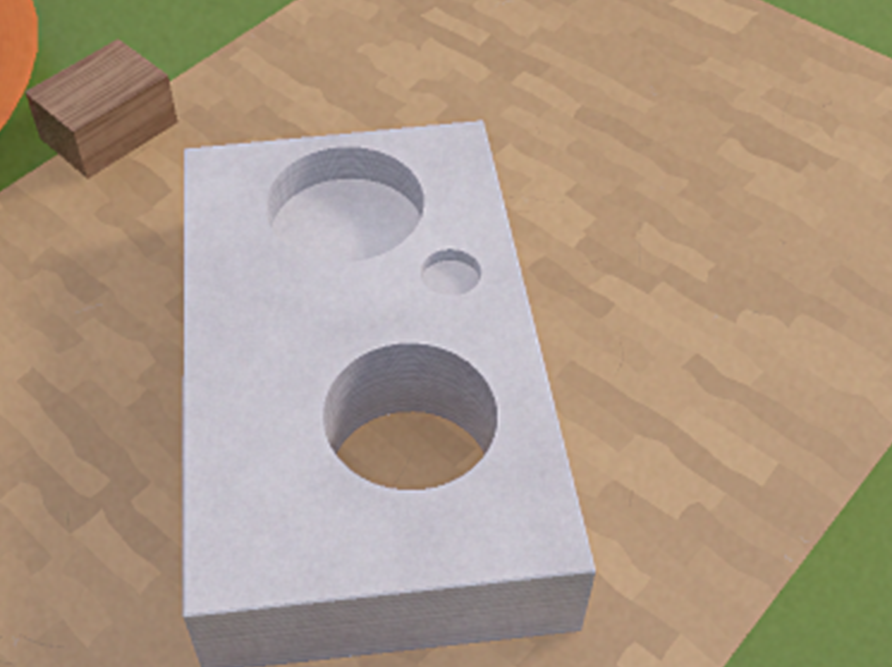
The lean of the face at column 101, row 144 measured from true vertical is 0 deg.
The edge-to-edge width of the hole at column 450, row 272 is 1.7 cm.
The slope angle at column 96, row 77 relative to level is 0 deg.
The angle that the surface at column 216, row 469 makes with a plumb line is 90 deg.
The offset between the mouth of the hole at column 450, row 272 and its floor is 0.5 cm.
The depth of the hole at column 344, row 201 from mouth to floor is 1.4 cm.
